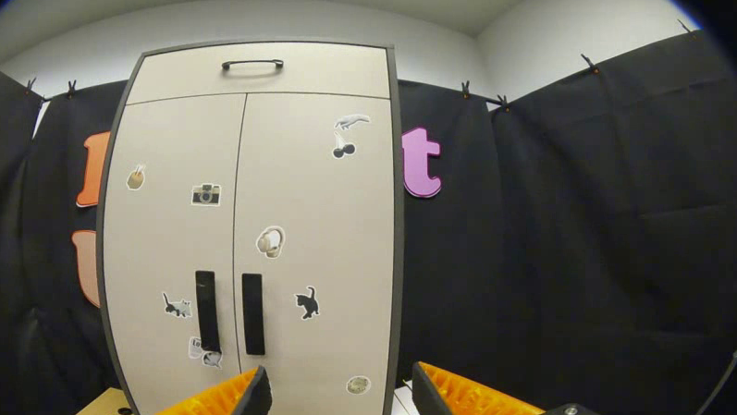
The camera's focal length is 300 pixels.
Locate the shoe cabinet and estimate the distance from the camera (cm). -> (251, 245), 47.0cm
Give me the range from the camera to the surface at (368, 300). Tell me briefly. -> Somewhere near 48.2cm.
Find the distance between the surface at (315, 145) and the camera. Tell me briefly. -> About 50.7cm from the camera.
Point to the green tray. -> I can't find the green tray in this picture.
